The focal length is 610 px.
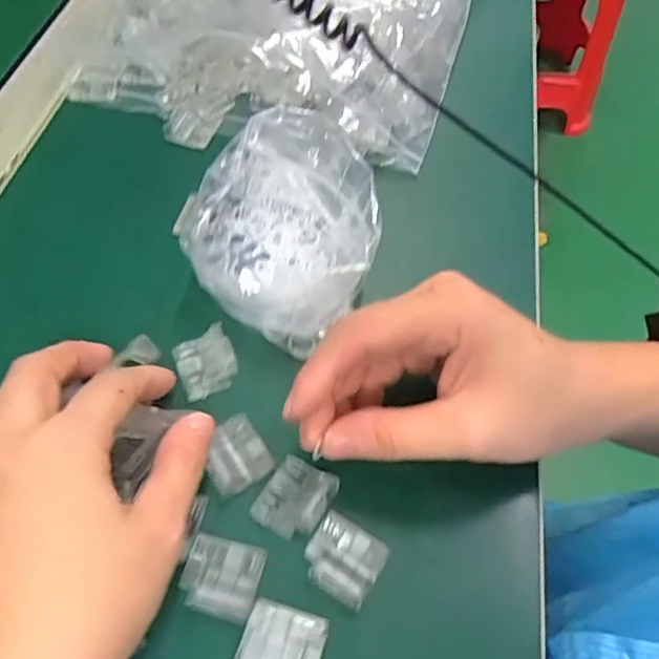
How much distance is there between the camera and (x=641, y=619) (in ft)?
0.738

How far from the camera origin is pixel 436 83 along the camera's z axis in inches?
15.87

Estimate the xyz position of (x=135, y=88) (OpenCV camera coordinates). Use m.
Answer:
(-0.124, -0.154, 0.389)

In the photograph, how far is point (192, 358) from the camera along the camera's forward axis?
0.922ft

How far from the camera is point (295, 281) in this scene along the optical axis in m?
0.292

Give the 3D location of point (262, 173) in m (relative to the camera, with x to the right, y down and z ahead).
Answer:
(-0.036, -0.083, 0.325)

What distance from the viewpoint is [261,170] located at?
1.066 feet

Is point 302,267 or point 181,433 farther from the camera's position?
point 302,267

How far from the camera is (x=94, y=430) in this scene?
20.4cm

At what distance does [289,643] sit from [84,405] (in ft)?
0.366

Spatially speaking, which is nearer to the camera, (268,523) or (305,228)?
(268,523)

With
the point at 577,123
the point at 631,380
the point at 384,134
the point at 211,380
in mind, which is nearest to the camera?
the point at 631,380

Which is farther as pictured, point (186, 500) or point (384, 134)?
point (384, 134)

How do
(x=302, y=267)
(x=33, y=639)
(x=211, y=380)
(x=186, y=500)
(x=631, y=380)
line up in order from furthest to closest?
1. (x=302, y=267)
2. (x=211, y=380)
3. (x=631, y=380)
4. (x=186, y=500)
5. (x=33, y=639)

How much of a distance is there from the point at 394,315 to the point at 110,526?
0.374 feet

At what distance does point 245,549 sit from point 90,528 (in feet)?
0.233

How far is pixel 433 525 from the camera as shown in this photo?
0.840 feet

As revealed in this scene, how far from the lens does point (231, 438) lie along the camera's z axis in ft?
0.856

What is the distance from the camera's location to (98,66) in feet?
1.273

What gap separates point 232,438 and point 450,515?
3.86 inches

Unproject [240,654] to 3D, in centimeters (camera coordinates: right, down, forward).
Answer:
(-3.1, 11.3, 21.2)

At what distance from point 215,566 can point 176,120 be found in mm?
262
